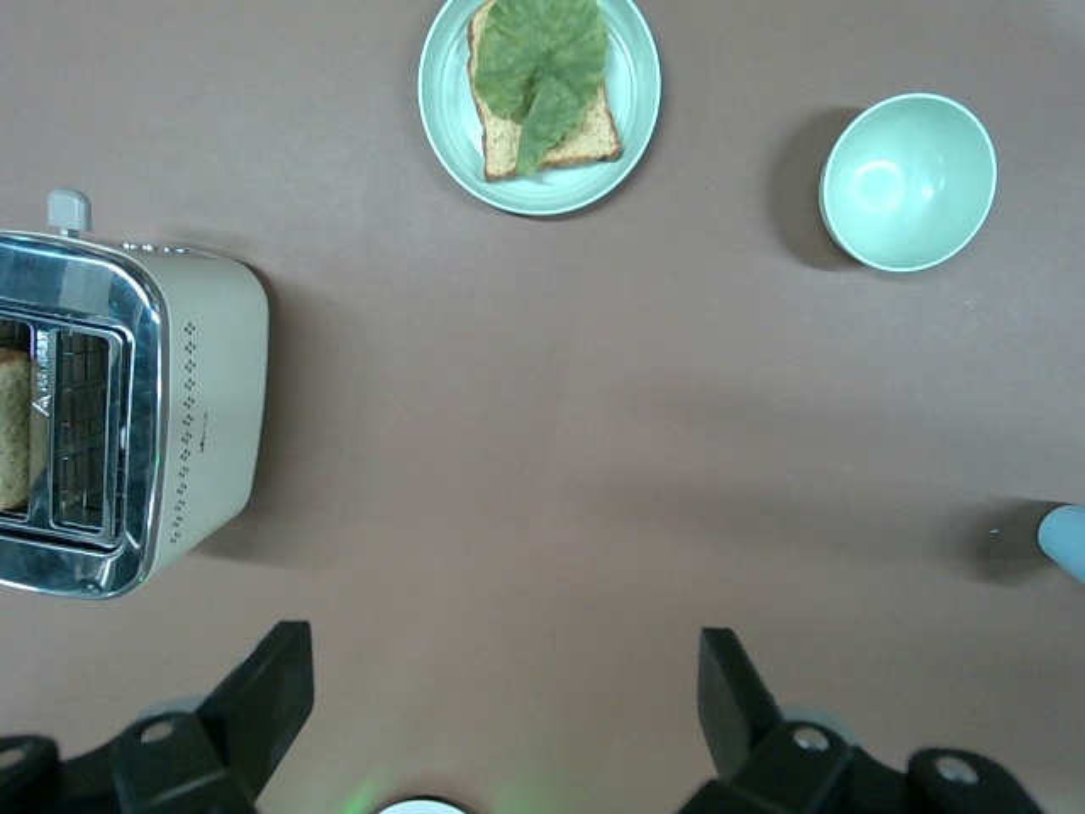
Operator: narrower than 0.07m, the green bowl near (909, 173)? Answer yes or no.
Robot: no
Operator: In three-dimensional space, how far apart are the green toast plate near (634, 83) and the green bowl near (909, 173)?
Robot: 0.243m
